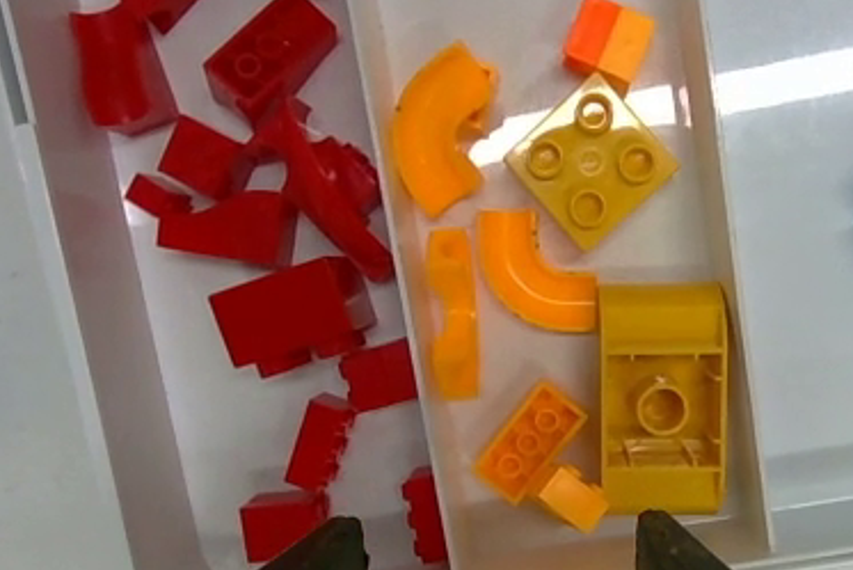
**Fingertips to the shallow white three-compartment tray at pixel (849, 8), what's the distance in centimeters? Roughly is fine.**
17 cm from the fingertips.

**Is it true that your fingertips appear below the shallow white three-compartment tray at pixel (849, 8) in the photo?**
Yes.

